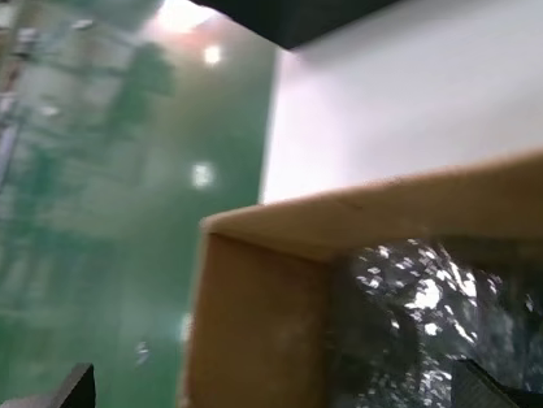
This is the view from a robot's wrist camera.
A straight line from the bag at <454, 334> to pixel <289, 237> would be 11.4 centimeters long.
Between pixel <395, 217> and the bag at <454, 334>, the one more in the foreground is pixel <395, 217>.
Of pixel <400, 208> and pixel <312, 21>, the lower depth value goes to pixel <400, 208>.
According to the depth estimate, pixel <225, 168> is 212.0 centimeters from the camera.
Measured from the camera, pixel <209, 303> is 30.8 centimeters away.
